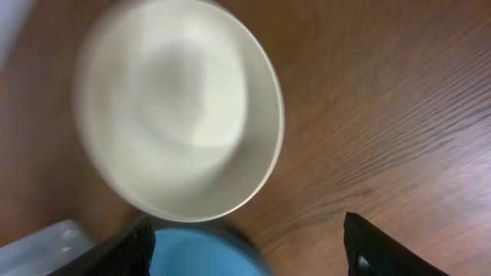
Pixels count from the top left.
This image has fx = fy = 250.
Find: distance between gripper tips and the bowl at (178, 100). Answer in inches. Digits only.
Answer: 8.4
